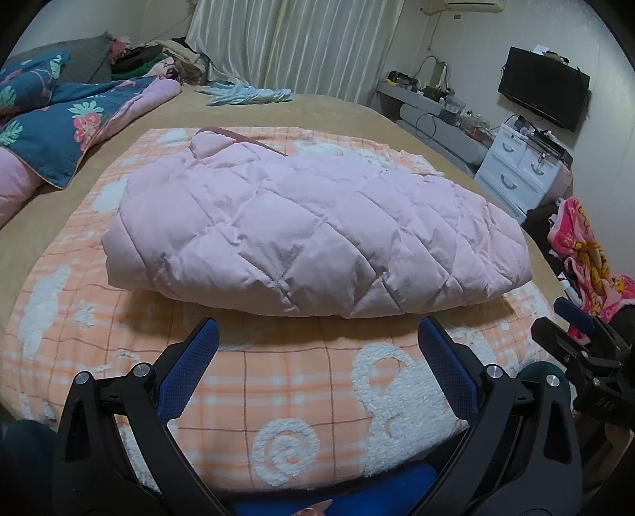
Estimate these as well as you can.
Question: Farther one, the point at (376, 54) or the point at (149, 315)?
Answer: the point at (376, 54)

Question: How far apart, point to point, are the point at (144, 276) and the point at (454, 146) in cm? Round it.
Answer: 199 centimeters

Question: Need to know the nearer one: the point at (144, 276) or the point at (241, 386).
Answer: the point at (144, 276)

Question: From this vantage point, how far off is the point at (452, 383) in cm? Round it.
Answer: 7 centimeters

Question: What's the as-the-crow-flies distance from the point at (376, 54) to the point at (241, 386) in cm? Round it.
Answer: 317 centimeters

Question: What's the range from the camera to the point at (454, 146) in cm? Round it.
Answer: 153 centimeters

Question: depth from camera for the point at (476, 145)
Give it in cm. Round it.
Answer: 133 centimeters

